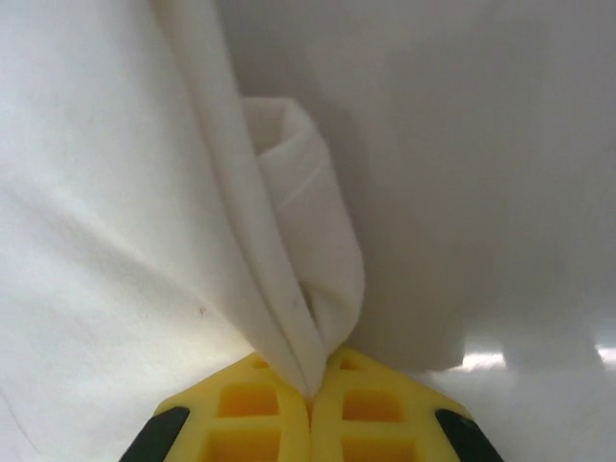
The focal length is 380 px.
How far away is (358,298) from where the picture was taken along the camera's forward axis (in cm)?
8.3

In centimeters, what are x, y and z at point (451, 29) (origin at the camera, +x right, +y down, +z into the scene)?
(2.7, -3.7, 6.9)

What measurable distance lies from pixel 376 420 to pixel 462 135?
5.8cm

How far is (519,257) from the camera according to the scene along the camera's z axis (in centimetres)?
7.8

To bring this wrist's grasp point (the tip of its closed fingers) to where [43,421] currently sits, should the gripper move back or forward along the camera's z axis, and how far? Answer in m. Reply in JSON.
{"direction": "forward", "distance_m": 0.042}

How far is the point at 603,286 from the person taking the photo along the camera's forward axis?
0.244 feet

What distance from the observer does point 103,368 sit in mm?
118

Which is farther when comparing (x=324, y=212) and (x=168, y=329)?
(x=168, y=329)

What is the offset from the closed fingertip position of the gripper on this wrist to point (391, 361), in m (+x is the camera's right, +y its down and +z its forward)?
(0.020, -0.001, 0.001)

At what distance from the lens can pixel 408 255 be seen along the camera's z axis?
3.36 inches

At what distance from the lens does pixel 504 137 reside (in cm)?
7.2

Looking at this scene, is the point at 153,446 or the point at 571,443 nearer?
the point at 153,446

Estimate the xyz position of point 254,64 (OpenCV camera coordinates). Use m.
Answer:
(-0.011, -0.037, 0.083)

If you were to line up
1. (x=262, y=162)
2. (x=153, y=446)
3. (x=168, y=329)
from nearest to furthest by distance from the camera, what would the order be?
(x=153, y=446)
(x=262, y=162)
(x=168, y=329)

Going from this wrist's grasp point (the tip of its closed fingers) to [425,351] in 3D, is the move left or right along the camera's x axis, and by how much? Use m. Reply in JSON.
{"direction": "right", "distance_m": 0.028}

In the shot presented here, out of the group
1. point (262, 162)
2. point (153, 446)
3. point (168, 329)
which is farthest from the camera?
point (168, 329)

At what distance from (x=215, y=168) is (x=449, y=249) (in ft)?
0.171

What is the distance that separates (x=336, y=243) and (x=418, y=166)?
0.024 metres

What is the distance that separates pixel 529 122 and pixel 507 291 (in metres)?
0.035

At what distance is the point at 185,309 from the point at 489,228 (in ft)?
0.247

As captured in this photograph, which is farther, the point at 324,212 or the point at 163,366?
the point at 163,366

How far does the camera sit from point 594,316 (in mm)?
77

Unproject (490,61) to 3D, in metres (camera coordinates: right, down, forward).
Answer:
(0.034, -0.031, 0.069)

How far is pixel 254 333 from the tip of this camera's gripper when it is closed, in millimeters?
27

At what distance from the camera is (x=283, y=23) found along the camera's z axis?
0.258 ft

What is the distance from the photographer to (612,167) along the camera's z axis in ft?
0.222

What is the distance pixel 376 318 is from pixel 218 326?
40mm
